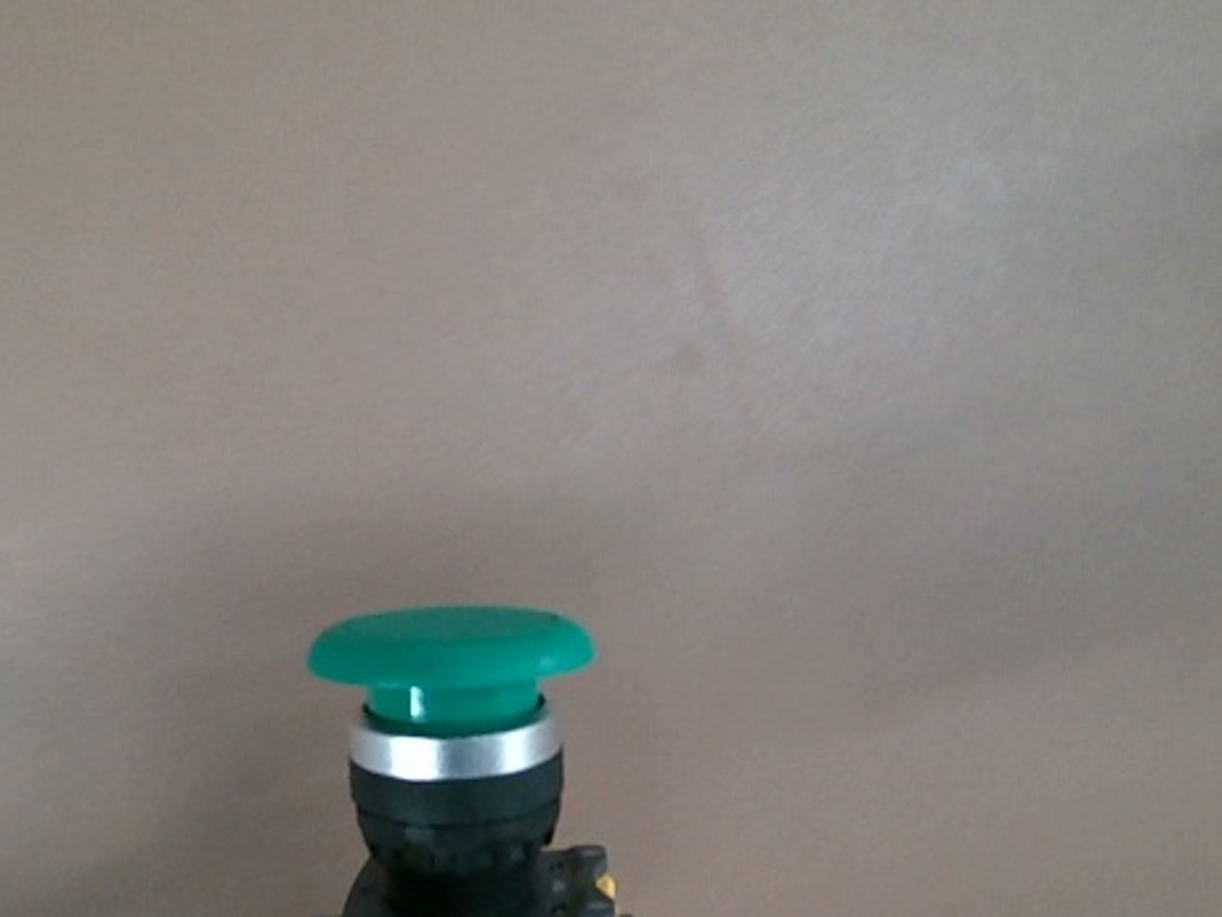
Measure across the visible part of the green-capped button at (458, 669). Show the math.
Actual span ≈ 3.5 cm
Edges: (311, 669), (576, 669)
Span in pixels = 576 - 311 = 265 px
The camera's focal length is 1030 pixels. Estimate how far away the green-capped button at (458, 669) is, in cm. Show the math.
Distance = focal length × actual span / span in pixels = 1030 × 3.5 / 265 = 13.6 cm
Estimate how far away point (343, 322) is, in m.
0.280
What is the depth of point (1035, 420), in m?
0.286
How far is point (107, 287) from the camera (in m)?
0.277
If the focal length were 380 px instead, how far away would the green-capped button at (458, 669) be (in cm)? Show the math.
Distance = focal length × actual span / span in pixels = 380 × 3.5 / 265 = 5.0 cm
